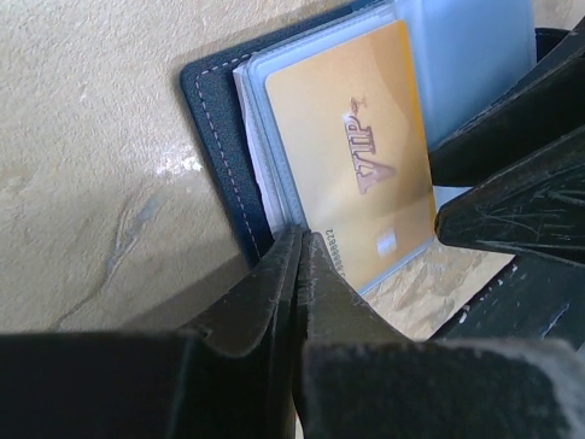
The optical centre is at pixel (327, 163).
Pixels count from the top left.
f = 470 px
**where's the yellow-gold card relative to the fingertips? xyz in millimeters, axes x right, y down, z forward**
(14, -42, -4)

